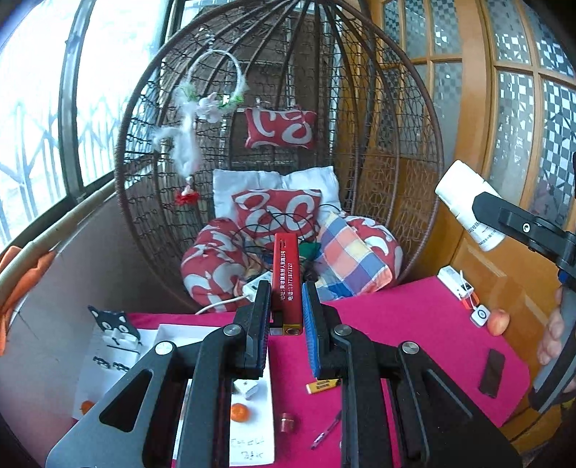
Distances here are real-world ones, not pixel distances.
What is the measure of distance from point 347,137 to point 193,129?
38.16 inches

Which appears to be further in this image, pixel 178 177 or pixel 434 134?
pixel 178 177

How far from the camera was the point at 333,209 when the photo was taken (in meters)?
0.947

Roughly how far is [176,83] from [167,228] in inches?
17.52

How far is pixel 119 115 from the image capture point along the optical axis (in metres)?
0.773

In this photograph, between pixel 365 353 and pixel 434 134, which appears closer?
pixel 365 353

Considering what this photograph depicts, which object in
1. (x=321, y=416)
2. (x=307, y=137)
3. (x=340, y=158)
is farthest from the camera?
(x=340, y=158)

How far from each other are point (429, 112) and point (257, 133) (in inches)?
26.37

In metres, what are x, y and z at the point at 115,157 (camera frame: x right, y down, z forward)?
(-0.378, -0.171, 0.361)

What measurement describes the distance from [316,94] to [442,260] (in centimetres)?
85.5

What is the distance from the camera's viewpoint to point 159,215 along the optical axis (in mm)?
600

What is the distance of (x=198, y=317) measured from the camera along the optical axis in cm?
51.0

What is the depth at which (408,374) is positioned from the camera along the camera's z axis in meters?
0.053

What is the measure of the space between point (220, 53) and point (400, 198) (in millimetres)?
833

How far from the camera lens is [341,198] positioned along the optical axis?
1.025 m

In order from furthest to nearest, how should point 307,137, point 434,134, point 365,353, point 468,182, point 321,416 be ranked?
1. point 307,137
2. point 434,134
3. point 321,416
4. point 468,182
5. point 365,353

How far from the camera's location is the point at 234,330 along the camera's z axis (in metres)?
0.076

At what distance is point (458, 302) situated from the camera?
1.868 feet

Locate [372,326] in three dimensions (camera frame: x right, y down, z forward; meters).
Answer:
(0.222, 0.241, 0.519)

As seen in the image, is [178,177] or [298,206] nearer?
[178,177]

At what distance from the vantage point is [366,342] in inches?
2.72

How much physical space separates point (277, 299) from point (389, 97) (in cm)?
83.1

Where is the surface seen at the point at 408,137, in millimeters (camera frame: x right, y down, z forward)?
(454, -363, 698)
